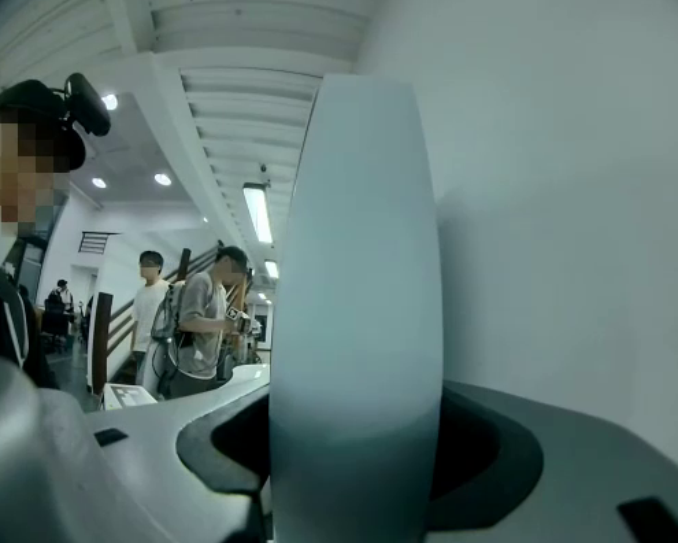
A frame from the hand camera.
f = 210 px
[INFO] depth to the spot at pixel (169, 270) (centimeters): 353
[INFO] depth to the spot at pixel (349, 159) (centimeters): 10
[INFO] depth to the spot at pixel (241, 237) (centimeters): 331
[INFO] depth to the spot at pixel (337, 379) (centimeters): 8
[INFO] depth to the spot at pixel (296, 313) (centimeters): 9
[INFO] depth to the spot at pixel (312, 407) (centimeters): 8
